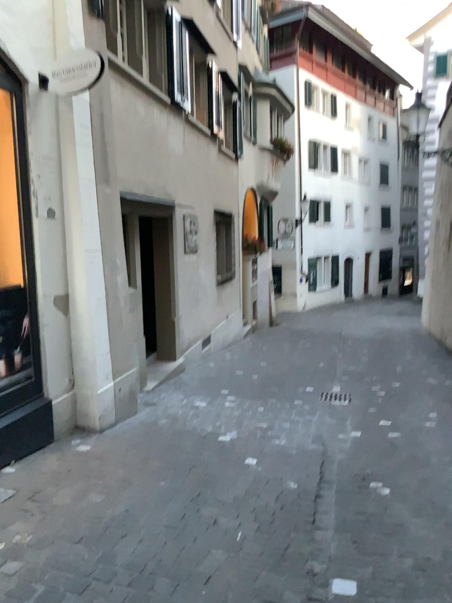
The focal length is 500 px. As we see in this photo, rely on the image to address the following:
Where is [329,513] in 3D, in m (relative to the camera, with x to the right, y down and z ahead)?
(0.59, 1.23, 2.80)

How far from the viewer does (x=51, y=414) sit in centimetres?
380

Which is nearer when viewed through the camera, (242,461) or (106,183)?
(242,461)

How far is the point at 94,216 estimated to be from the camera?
4039 mm

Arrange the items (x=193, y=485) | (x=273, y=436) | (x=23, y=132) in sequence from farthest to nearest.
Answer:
(x=273, y=436), (x=23, y=132), (x=193, y=485)

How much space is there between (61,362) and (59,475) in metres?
1.03

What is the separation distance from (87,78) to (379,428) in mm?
3628

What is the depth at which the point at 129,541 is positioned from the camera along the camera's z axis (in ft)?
7.85

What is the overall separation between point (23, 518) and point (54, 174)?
8.06 ft

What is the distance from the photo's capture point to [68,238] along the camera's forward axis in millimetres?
3938

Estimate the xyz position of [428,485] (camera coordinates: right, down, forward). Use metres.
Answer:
(1.30, 1.22, 3.19)

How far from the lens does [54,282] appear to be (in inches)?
153

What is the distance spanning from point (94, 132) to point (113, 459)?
2563 mm

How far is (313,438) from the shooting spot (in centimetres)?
415

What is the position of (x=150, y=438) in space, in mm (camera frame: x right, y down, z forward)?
(-592, 1140, 3975)

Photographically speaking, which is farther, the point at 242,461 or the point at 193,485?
the point at 242,461

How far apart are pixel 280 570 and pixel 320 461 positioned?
1445 mm

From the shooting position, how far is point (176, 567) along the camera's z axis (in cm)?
221

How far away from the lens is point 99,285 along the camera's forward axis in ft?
13.5

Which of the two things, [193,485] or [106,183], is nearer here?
[193,485]

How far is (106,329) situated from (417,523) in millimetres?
2684

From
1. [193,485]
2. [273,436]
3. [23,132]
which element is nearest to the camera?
[193,485]

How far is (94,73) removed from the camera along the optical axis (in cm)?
341
